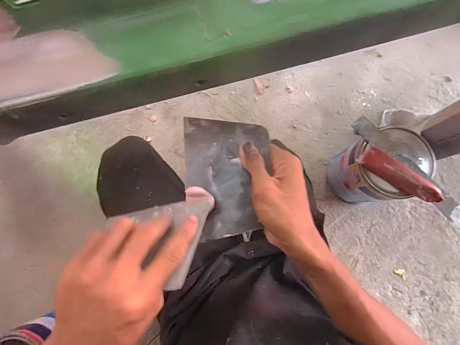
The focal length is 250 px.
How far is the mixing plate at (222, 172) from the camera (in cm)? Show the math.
Edges: (218, 119), (218, 238)
True span ≈ 13.5 cm
Span in the image = 238 - 119 = 119 px
Distance = focal length × true span / span in the image = 250 × 13.5 / 119 = 28.4 cm
